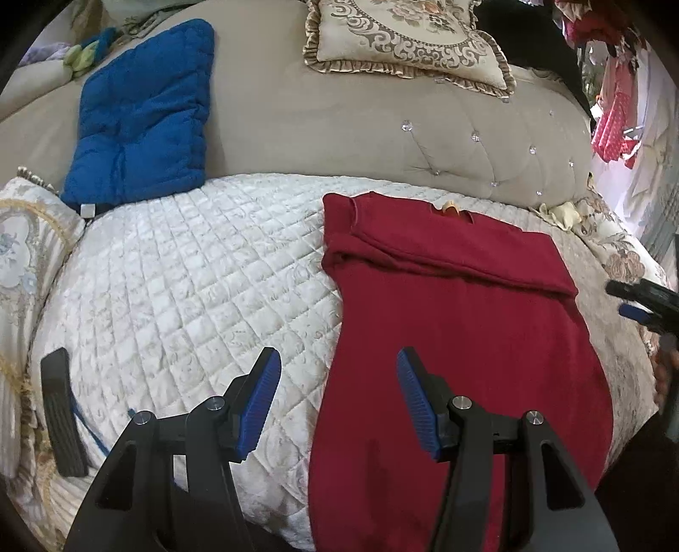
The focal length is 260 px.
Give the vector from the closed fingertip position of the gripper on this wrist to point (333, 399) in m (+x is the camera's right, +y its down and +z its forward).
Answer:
(-0.004, 0.054, 0.058)

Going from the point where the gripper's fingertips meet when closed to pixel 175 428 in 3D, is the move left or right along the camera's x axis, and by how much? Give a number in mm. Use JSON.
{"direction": "left", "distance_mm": 56}

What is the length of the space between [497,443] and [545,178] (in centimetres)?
70.9

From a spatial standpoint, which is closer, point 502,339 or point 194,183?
point 502,339

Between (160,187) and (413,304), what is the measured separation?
1.736 feet

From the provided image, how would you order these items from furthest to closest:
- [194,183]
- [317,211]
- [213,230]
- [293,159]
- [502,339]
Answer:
[293,159], [194,183], [317,211], [213,230], [502,339]

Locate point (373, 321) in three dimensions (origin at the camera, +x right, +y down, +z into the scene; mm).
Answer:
(33, 35, 245)

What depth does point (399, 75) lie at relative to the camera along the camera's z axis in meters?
0.40

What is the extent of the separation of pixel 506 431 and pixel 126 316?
14.03 inches

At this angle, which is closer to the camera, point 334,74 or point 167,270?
point 167,270

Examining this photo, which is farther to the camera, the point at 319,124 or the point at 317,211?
the point at 319,124

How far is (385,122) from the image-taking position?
46.1 cm

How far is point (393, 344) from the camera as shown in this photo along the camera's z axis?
22.8 cm

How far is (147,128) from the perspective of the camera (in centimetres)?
38.3

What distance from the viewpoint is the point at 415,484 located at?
0.14 m

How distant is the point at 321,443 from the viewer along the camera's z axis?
0.538ft

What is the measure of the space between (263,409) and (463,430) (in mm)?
73

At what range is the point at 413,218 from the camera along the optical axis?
33.9 centimetres

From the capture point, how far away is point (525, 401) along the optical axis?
181 mm

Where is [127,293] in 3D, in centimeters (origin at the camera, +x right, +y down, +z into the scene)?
(-27.9, 1.2, 26.1)

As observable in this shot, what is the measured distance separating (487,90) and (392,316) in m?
0.55

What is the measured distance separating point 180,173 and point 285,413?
497mm

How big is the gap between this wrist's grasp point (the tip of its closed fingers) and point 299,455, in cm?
10.5

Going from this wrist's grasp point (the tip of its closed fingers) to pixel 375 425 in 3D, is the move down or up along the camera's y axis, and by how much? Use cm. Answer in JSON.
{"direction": "down", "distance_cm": 7.1}

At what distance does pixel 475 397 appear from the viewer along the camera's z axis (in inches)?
7.46

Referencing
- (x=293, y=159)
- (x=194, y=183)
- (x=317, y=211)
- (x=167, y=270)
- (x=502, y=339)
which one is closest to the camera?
(x=502, y=339)

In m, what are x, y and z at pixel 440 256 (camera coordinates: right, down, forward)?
(0.123, -0.034, 0.300)
